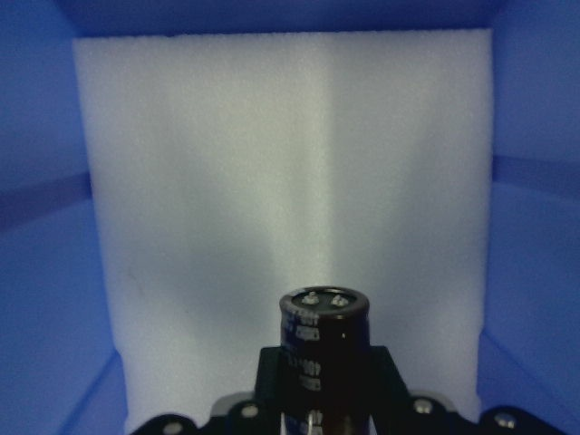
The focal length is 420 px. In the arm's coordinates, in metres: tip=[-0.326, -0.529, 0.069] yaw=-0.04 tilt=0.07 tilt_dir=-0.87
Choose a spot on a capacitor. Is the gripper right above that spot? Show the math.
Capacitor: at (324, 319)
Going straight down, the gripper lands at: (323, 372)
Error right in the picture ≈ -0.002 m
Error up in the picture ≈ 0.032 m
Picture right, in the arm's axes = (cos(yaw), sin(yaw)) = (cos(-0.04), sin(-0.04)) = (0.999, -0.040)
Picture up, in the arm's axes = (-sin(yaw), cos(yaw)) = (0.040, 0.999)
Move = error right × picture right + error up × picture up = -0.002 × (0.999, -0.040) + 0.032 × (0.040, 0.999) = (-0.001, 0.032) m
Goal = tip + move = (-0.326, -0.529) + (-0.001, 0.032) = (-0.327, -0.497) m
Distance to move = √((-0.001)² + 0.032²) = 0.032 m
Lined up (within 0.02 m)? 0.032 ≥ 0.02, so no
